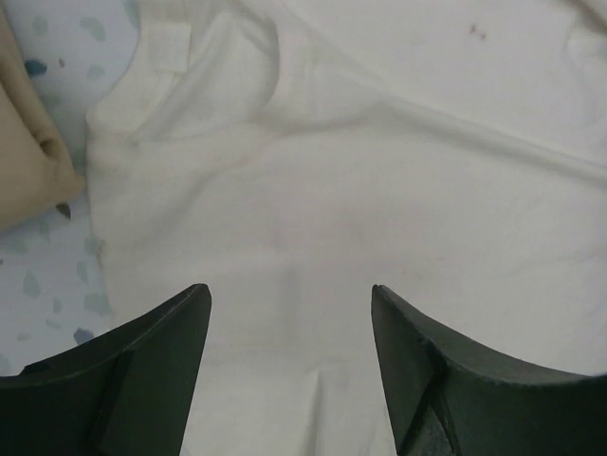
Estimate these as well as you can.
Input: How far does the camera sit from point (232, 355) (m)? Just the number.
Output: 0.27
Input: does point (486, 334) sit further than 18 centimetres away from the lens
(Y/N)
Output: Y
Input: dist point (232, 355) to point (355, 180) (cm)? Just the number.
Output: 16
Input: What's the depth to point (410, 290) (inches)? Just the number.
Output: 12
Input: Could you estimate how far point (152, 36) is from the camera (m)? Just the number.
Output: 0.25
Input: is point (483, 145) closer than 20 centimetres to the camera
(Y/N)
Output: N
